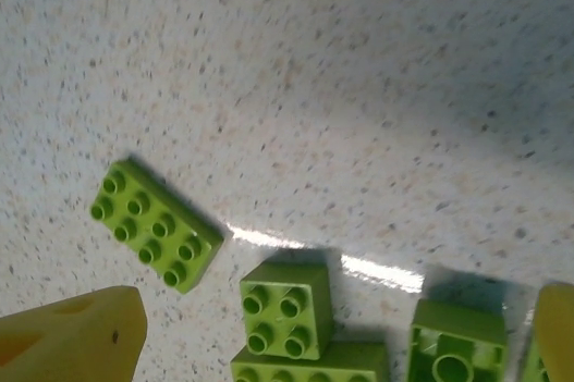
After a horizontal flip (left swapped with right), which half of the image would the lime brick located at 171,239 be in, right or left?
Right
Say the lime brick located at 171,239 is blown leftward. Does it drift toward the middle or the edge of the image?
The edge
